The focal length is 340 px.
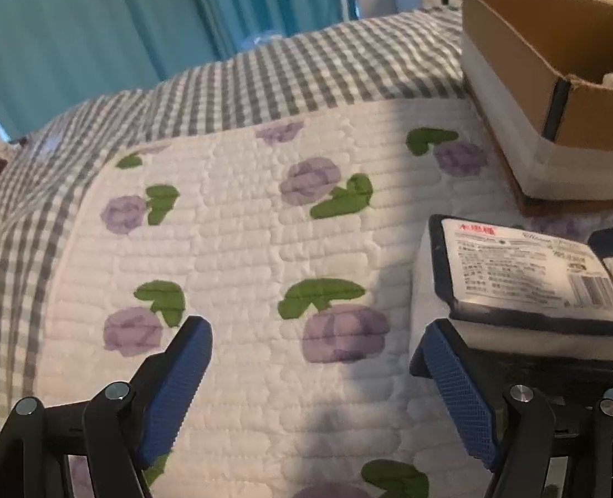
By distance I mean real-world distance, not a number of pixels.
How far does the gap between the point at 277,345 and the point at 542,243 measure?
0.16 meters

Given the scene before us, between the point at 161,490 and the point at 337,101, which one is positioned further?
the point at 337,101

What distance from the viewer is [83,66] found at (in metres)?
0.78

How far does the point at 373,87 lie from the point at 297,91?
8.1cm

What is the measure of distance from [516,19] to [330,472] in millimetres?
389

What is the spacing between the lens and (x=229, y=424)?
0.535ft

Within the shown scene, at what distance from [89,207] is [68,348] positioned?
13.0 cm

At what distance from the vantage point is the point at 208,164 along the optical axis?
0.29 m

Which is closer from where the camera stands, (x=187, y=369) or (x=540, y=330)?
(x=187, y=369)

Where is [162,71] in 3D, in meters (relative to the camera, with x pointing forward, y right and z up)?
(1.237, -0.626, 0.756)

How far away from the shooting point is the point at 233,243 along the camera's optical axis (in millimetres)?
241

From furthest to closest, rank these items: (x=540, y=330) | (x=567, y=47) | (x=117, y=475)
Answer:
(x=567, y=47), (x=540, y=330), (x=117, y=475)

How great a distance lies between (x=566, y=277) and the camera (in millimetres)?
132

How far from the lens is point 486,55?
207 millimetres

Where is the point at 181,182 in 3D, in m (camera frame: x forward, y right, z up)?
(0.282, -0.110, 0.058)

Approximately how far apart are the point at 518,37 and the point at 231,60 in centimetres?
41.7

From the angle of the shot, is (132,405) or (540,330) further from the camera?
(540,330)

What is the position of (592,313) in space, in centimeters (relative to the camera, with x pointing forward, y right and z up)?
(11.5, 13.1, -3.2)

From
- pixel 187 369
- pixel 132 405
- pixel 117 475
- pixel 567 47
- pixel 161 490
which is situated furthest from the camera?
pixel 567 47

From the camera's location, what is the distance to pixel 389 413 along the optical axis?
0.16 m

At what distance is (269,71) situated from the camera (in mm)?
380

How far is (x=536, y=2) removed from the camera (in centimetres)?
20.6

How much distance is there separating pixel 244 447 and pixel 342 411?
2.13 inches
